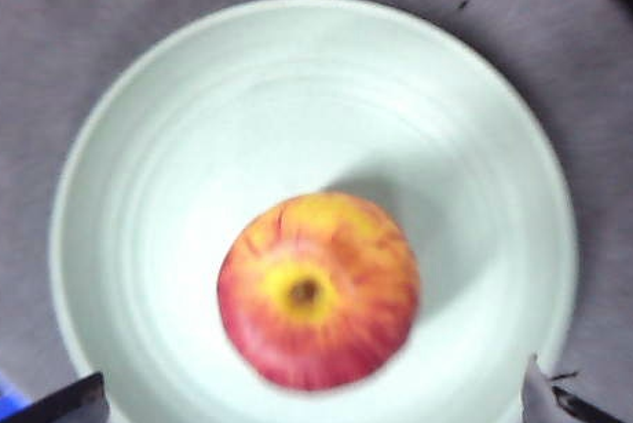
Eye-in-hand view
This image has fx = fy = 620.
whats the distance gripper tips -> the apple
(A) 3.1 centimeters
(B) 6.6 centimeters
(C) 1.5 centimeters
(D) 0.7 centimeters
B
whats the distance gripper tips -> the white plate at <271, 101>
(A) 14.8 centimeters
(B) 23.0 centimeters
A
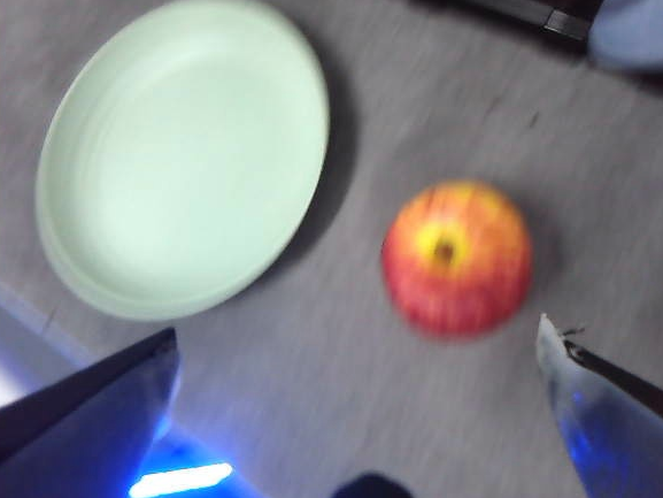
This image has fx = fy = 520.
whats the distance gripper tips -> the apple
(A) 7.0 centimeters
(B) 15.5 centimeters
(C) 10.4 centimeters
C
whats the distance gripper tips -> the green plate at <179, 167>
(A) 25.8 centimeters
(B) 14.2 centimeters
A
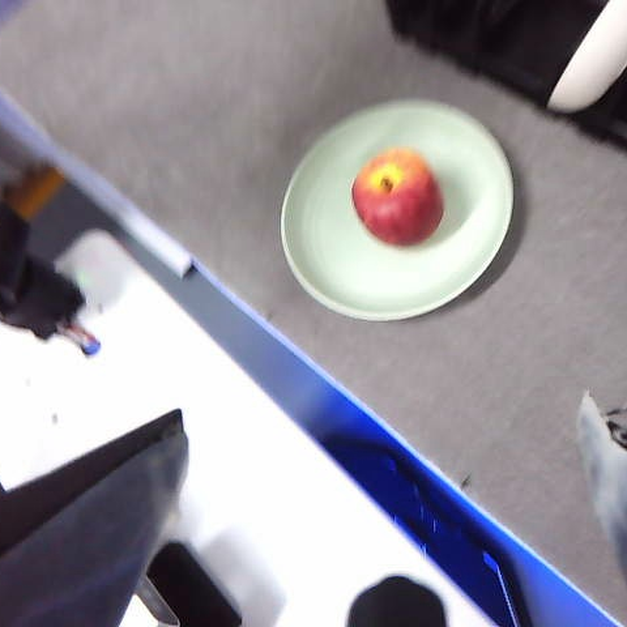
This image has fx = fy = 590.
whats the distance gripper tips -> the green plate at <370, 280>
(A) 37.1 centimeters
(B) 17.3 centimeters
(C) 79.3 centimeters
A
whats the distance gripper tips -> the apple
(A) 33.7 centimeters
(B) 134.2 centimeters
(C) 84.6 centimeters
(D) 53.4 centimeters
A
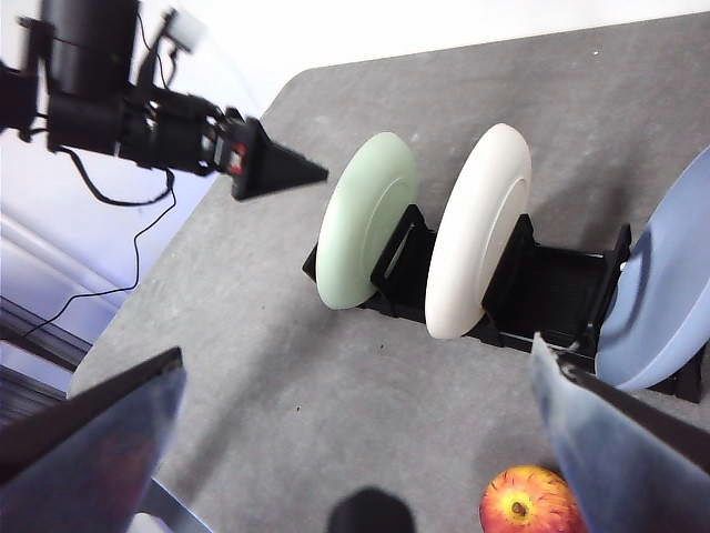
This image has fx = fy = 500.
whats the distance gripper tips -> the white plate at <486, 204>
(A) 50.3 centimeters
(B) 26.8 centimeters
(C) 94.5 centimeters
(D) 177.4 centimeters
B
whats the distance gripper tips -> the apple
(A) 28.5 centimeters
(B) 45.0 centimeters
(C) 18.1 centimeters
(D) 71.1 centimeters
A
